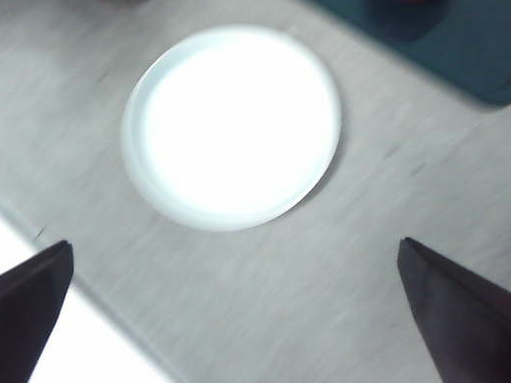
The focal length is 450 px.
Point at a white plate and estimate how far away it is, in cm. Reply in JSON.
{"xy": [232, 127], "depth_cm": 39.8}
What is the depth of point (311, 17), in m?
0.425
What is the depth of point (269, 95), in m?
0.402
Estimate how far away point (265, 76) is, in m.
0.408
